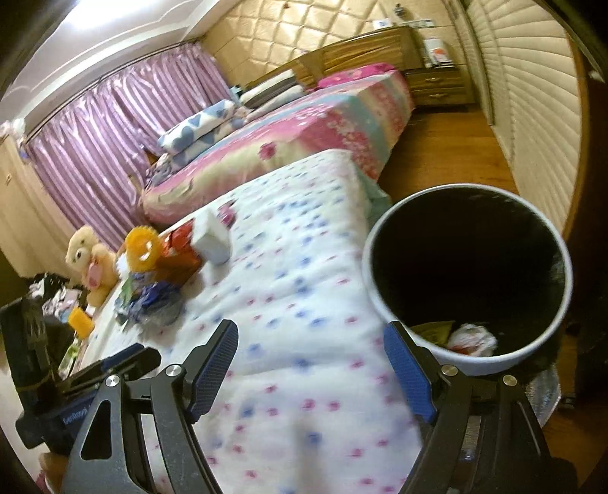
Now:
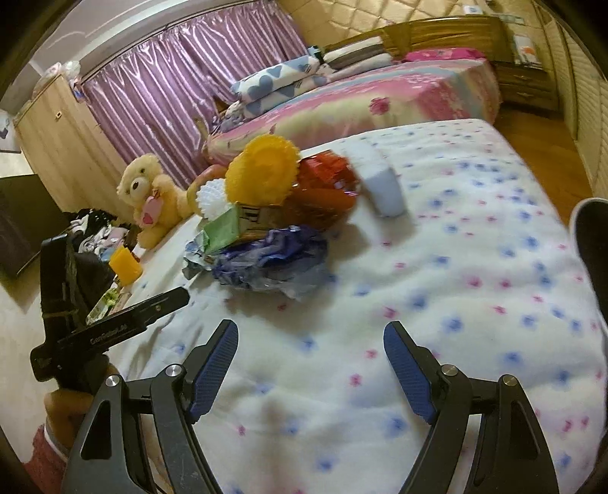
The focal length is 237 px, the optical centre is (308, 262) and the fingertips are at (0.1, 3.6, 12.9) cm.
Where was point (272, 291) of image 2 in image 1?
[151, 324]
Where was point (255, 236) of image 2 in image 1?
[142, 291]
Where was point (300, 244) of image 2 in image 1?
[157, 293]
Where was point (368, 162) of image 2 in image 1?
[198, 230]
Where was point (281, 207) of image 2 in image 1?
[157, 269]
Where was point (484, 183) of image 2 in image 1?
[291, 219]
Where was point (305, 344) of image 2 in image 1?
[169, 351]
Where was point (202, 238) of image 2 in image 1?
[122, 295]
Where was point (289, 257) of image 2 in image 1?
[152, 302]
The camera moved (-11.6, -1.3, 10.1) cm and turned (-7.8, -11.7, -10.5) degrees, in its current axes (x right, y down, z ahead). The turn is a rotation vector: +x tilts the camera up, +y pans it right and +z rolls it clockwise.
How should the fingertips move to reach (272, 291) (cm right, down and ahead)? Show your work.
In image 1: (151, 324)
Lens distortion: too large to triangulate
Estimated depth ≈ 19.5 cm
Right of the camera = (x − centre x) × depth ÷ focal length = (272 − 308) × 19.5 ÷ 237 = -3.0 cm
Down from the camera = (y − centre y) × depth ÷ focal length = (291 − 262) × 19.5 ÷ 237 = 2.4 cm
From the fingertips = (right, down, depth) − fingertips = (-3.0, 2.4, 19.5) − (0.1, 3.6, 12.9) = (-3.1, -1.2, 6.6) cm
Between the fingers? no
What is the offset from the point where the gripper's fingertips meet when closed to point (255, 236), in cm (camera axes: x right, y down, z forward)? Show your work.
In image 1: (142, 291)
Lens distortion: too large to triangulate
Estimated depth ≈ 18.4 cm
Right of the camera = (x − centre x) × depth ÷ focal length = (255 − 308) × 18.4 ÷ 237 = -4.1 cm
Down from the camera = (y − centre y) × depth ÷ focal length = (236 − 262) × 18.4 ÷ 237 = -2.0 cm
From the fingertips = (right, down, depth) − fingertips = (-4.1, -2.0, 18.4) − (0.1, 3.6, 12.9) = (-4.2, -5.6, 5.5) cm
Between the fingers? no
